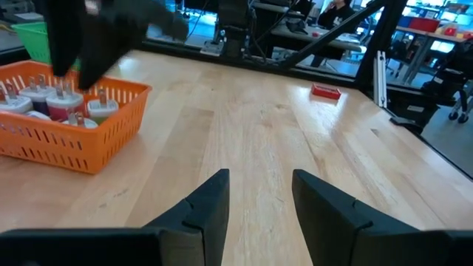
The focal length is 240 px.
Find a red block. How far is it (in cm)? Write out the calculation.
Location: (327, 92)
Edges: (312, 88), (340, 95)
Apparent size = sqrt((340 - 312)^2 + (95 - 88)^2) = 29 px
Physical size ≈ 6.3 cm
Depth = focal length * physical size / apparent size = 240 * 6.3 / 29 = 52.1 cm
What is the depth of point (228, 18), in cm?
57.9
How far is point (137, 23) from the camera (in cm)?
21.0
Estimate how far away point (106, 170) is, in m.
0.226
